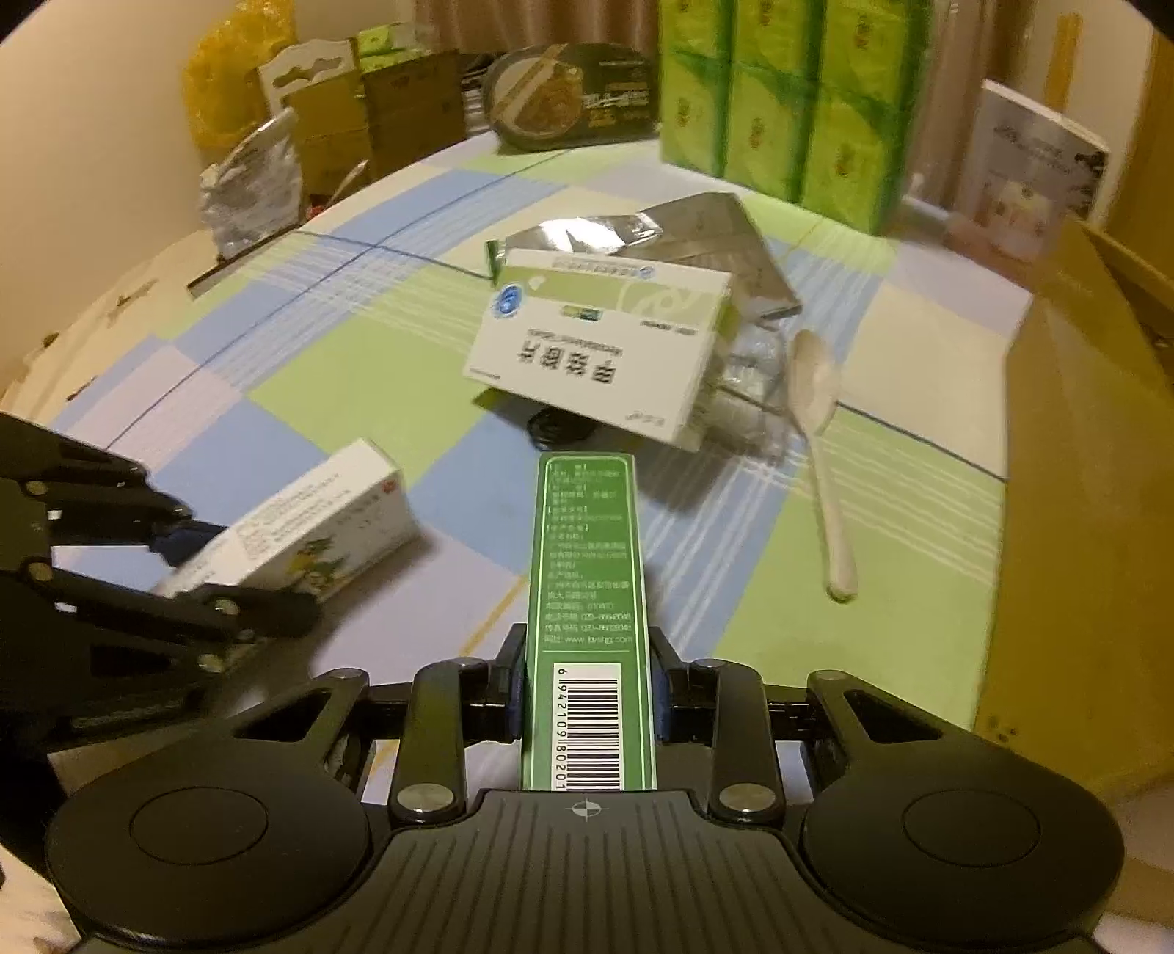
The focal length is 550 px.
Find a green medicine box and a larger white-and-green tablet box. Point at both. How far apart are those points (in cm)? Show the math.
Green medicine box: pixel (587, 579), depth ~ 12.8 cm
Larger white-and-green tablet box: pixel (602, 352), depth ~ 21.4 cm
Gap in the image plane ~ 7.9 cm
Depth gap = 21.4 - 12.8 = 8.6 cm
Total distance = sqrt(gap in the image plane**2 + depth gap**2) = sqrt(7.9**2 + 8.6**2) = 11.7 cm
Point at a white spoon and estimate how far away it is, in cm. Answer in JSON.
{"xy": [821, 439], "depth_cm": 25.2}
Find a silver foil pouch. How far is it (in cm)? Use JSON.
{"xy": [682, 227], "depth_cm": 26.9}
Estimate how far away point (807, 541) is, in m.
0.217
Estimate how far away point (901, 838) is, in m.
0.045
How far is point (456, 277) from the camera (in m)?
0.351
